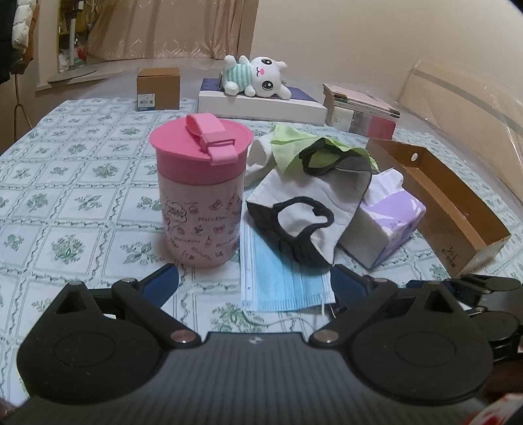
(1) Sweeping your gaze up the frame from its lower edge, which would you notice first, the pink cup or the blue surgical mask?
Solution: the blue surgical mask
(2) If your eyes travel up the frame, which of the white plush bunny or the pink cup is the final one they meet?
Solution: the white plush bunny
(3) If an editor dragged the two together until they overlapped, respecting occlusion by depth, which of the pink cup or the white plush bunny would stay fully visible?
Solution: the pink cup
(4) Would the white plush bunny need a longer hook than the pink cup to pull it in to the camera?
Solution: yes
